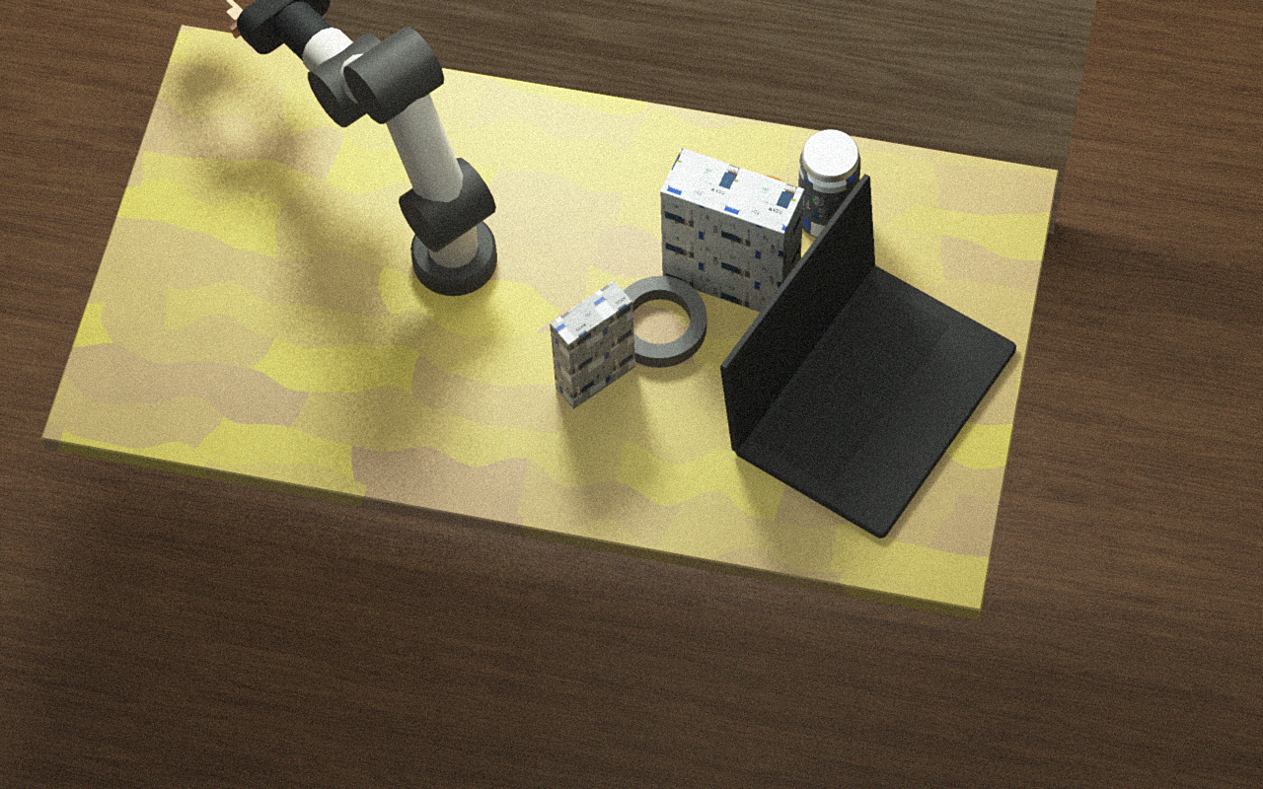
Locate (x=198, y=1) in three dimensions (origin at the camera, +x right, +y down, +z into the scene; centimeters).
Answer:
(-67.8, -61.6, 495.0)

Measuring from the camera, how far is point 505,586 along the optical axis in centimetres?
445.9

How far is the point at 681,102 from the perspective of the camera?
4.62 m

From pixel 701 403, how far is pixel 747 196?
0.879 feet

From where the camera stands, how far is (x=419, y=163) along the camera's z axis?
3701mm

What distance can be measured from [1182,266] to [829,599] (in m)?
0.76

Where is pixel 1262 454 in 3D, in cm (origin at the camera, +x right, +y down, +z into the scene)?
(90.6, 8.6, 453.2)

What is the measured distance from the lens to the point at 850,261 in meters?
3.79

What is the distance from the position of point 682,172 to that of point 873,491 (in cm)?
43.9

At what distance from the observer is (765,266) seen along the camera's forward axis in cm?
375.5

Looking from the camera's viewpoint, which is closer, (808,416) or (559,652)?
(808,416)

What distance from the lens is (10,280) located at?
4.72 m

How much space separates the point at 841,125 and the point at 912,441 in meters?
0.94

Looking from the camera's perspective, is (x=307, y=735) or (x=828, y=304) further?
(x=307, y=735)

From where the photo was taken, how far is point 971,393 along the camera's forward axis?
378.3 cm

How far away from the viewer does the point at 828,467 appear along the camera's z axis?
3.74m
